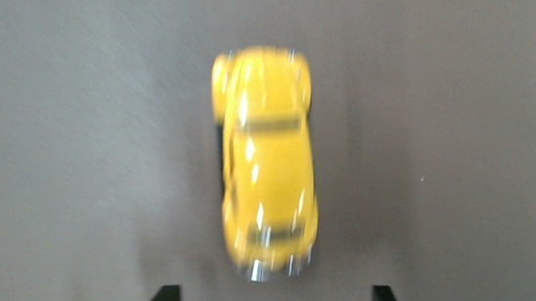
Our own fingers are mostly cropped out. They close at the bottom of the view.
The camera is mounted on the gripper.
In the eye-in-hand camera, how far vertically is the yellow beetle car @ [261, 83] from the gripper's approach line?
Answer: up by 9 centimeters
